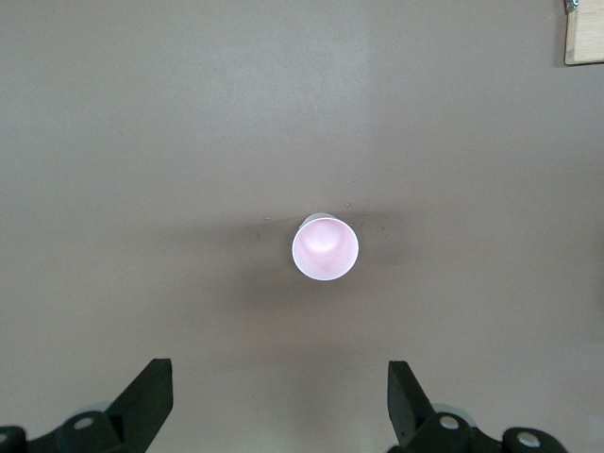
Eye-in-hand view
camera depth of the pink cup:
20 in
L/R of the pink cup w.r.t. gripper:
right
